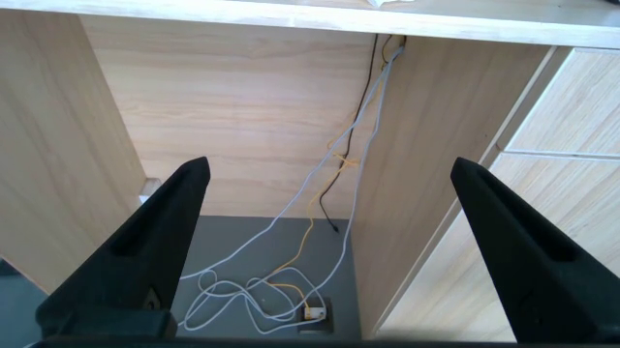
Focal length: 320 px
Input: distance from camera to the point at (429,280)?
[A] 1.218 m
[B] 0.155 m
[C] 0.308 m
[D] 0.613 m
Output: [D]
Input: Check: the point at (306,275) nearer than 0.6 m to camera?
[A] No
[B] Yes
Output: [A]
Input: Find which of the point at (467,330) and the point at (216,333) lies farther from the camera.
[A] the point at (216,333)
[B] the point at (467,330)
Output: [A]
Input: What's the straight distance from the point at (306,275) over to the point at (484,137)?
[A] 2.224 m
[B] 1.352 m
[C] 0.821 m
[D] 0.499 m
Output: [C]
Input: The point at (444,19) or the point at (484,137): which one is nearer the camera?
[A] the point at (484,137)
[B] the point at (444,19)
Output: [B]
